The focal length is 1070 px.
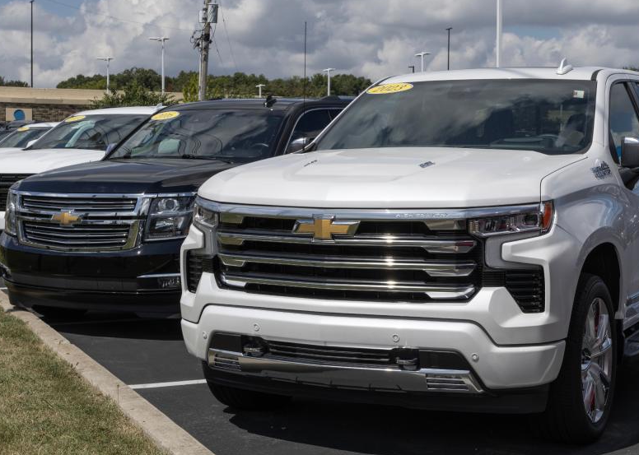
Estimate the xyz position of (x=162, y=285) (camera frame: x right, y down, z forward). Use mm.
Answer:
(-1180, 433, 8049)

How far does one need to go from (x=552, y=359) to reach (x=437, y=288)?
0.63 metres

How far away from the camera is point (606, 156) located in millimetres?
5889

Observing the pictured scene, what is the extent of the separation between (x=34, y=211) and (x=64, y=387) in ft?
8.27

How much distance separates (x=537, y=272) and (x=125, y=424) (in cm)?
232

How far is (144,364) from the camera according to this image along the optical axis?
24.8 ft

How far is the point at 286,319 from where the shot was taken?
502 cm

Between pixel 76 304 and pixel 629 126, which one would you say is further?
pixel 76 304

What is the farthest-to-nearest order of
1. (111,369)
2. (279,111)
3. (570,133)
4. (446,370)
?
(279,111), (111,369), (570,133), (446,370)

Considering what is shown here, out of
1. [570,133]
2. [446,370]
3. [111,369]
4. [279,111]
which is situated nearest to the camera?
[446,370]

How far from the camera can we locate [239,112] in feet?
32.4

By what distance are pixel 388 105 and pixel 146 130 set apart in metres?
3.99

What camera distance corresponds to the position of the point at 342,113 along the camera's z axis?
7.06 metres

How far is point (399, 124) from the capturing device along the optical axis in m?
6.60

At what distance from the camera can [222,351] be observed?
5.25 metres

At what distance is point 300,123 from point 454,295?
16.7 ft

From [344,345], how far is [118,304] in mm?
3616

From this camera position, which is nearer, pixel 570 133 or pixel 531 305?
pixel 531 305

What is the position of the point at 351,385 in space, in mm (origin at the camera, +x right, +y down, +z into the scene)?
(146, 728, 4911)

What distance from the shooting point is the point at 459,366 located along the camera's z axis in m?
4.75

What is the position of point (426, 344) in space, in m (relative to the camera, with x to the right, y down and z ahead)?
(0.48, 0.52, 4.74)

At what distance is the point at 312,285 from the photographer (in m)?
5.03

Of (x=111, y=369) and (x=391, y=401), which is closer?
(x=391, y=401)
